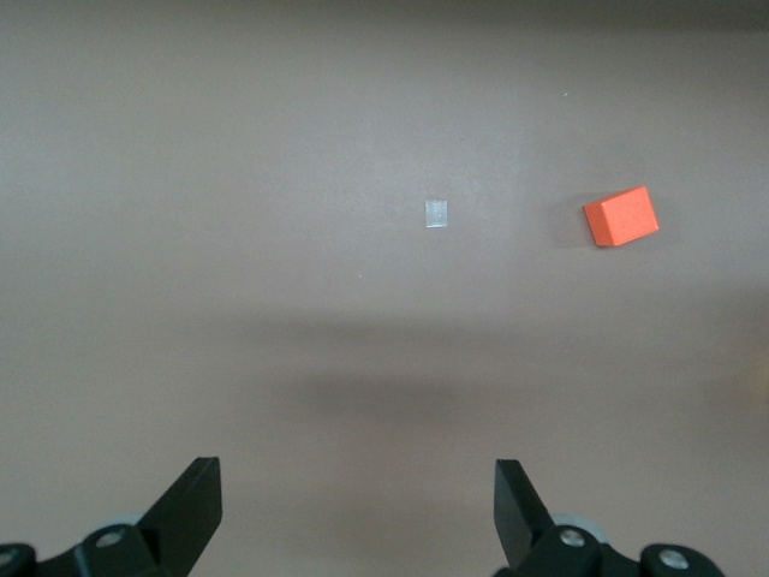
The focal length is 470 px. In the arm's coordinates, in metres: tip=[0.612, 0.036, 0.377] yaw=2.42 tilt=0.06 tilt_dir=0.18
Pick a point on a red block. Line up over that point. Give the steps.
Red block: pixel (623, 216)
Spot straight below the gripper: (391, 304)
Gap right in the image ≈ 0.246 m
Gap up in the image ≈ 0.094 m
Image right, in the arm's axes = (cos(yaw), sin(yaw)) = (cos(2.42), sin(2.42)) = (-0.751, 0.661)
Image up, in the arm's axes = (-sin(yaw), cos(yaw)) = (-0.661, -0.751)
Move = gap right × image right + gap up × image up = 0.246 × (-0.751, 0.661) + 0.094 × (-0.661, -0.751) = (-0.247, 0.092) m
Target = tip + move = (0.612, 0.036) + (-0.247, 0.092) = (0.365, 0.128) m
Length of the move = √((-0.247)² + 0.092²) = 0.264 m
Already lined up (within 0.02 m)? 0.264 ≥ 0.02, so no
